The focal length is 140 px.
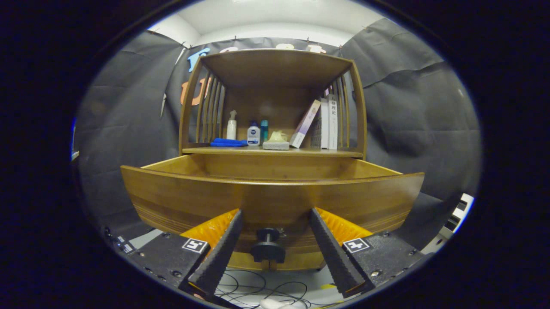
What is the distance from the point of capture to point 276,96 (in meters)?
0.656

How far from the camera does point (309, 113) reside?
0.514 m

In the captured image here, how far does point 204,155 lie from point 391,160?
0.999 m

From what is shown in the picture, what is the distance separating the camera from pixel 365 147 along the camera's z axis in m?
0.346

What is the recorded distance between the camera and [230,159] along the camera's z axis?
416 mm

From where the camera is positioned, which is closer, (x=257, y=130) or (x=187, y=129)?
(x=187, y=129)

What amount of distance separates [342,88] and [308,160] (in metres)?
0.384

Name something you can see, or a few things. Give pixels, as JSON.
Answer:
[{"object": "knob", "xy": [268, 246]}, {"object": "bright white ceiling", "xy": [275, 17]}]

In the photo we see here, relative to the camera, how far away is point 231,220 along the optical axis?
0.119 meters

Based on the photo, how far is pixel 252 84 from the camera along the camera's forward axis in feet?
1.999

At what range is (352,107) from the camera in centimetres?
94.3

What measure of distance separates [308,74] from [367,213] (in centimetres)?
59.3

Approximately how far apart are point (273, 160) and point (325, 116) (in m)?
0.308

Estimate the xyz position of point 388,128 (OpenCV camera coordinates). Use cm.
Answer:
(69.8, -20.9, 65.6)

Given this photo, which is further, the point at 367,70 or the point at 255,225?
the point at 367,70

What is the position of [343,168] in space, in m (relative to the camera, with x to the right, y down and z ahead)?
(0.213, 0.044, 0.424)

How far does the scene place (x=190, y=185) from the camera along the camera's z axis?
0.463 feet

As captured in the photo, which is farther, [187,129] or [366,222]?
[187,129]
